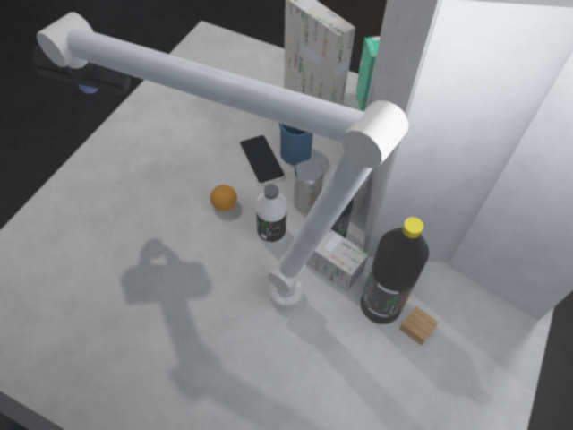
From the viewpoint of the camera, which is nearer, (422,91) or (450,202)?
(422,91)

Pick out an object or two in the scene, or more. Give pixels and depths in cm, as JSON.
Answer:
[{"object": "bottle", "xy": [394, 272], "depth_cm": 89.0}]

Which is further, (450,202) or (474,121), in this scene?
(450,202)

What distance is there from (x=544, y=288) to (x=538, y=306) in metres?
0.068

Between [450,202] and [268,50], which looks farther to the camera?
[268,50]

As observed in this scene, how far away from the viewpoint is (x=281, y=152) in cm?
129.6

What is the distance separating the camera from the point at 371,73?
4.275 ft

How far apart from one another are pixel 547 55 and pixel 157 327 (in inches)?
33.01

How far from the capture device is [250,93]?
62.2cm

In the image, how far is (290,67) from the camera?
1338 mm

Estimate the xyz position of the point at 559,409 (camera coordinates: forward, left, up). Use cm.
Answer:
(156.6, -82.4, -58.8)

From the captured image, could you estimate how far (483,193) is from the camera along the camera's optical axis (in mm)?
937

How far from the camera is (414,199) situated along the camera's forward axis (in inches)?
38.18

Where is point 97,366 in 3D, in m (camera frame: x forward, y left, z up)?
(1.011, 0.369, -0.296)

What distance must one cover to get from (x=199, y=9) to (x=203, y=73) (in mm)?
2192

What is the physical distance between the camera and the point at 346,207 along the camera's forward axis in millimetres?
1056

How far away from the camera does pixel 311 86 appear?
131.2 cm

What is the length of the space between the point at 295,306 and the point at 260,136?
483 millimetres
